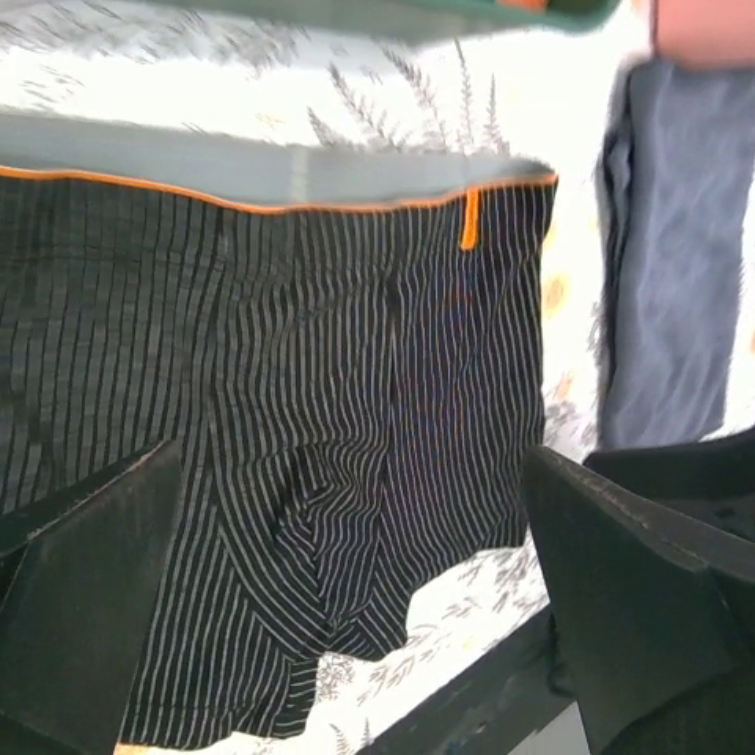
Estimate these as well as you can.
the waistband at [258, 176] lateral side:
left
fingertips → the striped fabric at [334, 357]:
13.6 cm
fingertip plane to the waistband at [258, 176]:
13.7 cm
